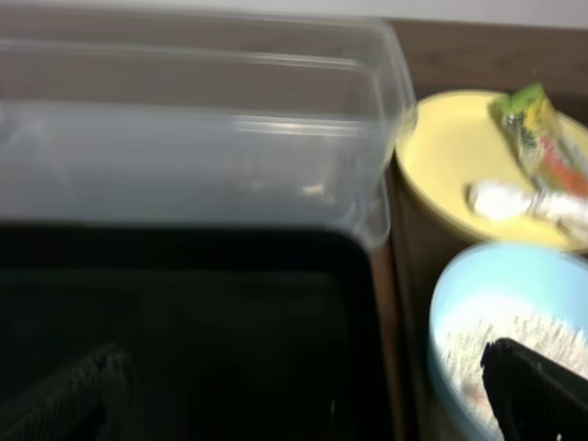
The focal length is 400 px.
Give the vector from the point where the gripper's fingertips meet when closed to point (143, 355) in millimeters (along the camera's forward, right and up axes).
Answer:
(130, -86, -42)

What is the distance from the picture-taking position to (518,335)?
233 mm

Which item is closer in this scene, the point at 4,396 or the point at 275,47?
the point at 4,396

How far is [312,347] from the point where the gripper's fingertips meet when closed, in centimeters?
14.3

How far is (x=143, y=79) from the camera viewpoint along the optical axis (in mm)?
328

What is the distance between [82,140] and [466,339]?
12.39 inches

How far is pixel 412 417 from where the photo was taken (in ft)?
0.687

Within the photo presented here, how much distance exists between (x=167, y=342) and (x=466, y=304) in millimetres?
177

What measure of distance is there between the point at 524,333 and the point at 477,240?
2.88 inches

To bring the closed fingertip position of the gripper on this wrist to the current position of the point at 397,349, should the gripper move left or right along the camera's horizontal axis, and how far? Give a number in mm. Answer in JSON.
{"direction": "right", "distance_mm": 59}

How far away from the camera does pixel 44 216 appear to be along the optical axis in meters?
0.272

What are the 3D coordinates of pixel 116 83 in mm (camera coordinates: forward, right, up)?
(333, -147, 113)

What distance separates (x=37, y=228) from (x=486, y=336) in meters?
0.276

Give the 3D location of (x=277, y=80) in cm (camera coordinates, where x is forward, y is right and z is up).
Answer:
(32.1, -1.3, 11.3)

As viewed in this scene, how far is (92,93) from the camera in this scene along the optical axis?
1.120 ft

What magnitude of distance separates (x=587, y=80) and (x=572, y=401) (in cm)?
51.5

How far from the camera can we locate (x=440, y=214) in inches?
11.47

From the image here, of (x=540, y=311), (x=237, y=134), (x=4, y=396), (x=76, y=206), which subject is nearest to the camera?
(x=4, y=396)

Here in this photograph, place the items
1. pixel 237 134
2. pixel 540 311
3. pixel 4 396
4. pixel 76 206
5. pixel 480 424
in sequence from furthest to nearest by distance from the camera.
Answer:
1. pixel 237 134
2. pixel 76 206
3. pixel 540 311
4. pixel 4 396
5. pixel 480 424

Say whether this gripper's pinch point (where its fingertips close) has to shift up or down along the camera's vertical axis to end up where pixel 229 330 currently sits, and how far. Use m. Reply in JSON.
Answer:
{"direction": "down", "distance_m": 0.031}

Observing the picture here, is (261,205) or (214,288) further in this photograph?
(261,205)

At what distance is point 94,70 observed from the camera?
322mm

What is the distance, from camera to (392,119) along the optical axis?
0.694ft

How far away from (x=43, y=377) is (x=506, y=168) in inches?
14.28

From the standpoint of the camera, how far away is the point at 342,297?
25.4 centimetres

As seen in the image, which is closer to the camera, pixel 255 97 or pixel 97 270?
pixel 97 270

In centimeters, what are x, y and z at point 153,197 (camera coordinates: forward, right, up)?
(27.9, -9.7, 1.6)
